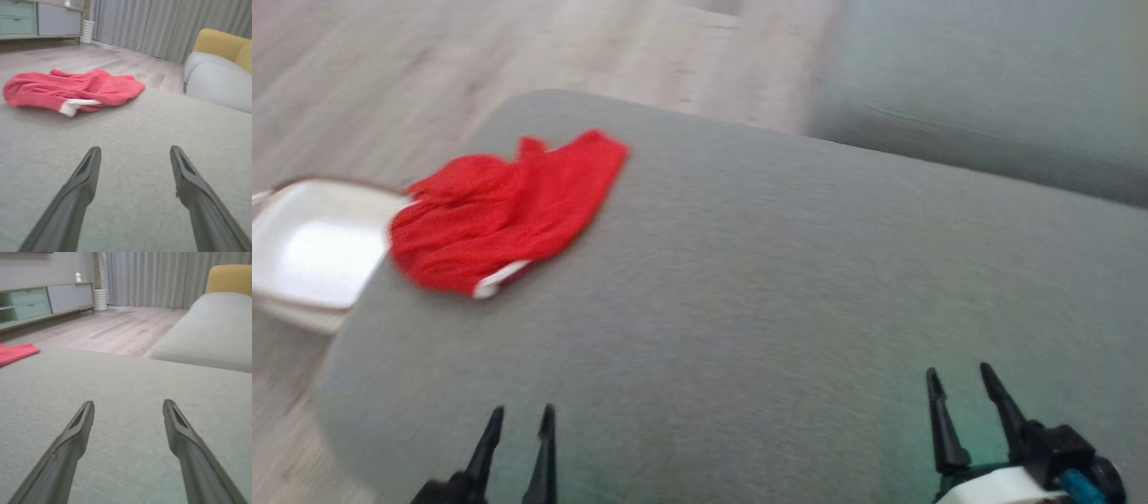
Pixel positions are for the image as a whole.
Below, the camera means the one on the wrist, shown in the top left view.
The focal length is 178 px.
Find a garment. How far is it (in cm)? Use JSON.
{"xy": [70, 91], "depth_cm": 25.8}
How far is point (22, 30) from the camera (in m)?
1.736
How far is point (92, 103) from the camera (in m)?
0.273
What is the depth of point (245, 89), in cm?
80.3
